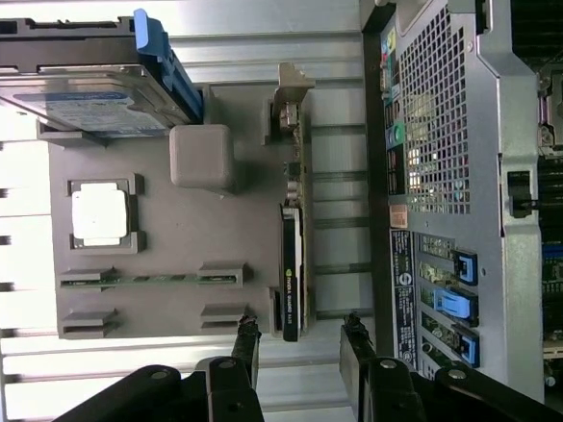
A straight line from the tray at [198, 235] to the gpu at [293, 274] would be 0.109 metres long.
A straight line from pixel [339, 404] to pixel [207, 134] would be 0.269 metres long.
A straight line from pixel [160, 107] to pixel [139, 186] would be 0.104 metres long.
